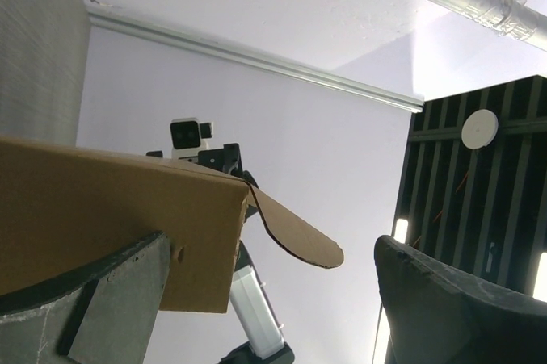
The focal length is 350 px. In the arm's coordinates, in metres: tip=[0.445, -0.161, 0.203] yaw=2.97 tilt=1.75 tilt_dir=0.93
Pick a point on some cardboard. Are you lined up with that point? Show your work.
Cardboard: pixel (42, 205)
Spot straight below the gripper: (220, 235)
Error right in the picture ≈ -0.007 m
Error up in the picture ≈ -0.009 m (measured parallel to the ground, though from here the point appears above the landing spot)
Picture right, in the arm's axes = (cos(yaw), sin(yaw)) = (cos(2.97), sin(2.97)) = (-0.985, 0.171)
Picture up, in the arm's axes = (-sin(yaw), cos(yaw)) = (-0.171, -0.985)
Move = error right × picture right + error up × picture up = -0.007 × (-0.985, 0.171) + (-0.009) × (-0.171, -0.985) = (0.008, 0.008) m
Target = tip + move = (0.445, -0.161) + (0.008, 0.008) = (0.453, -0.153) m
Distance to move = √(0.008² + 0.008²) = 0.011 m
Lined up (within 0.02 m)? 0.011 < 0.02, so yes
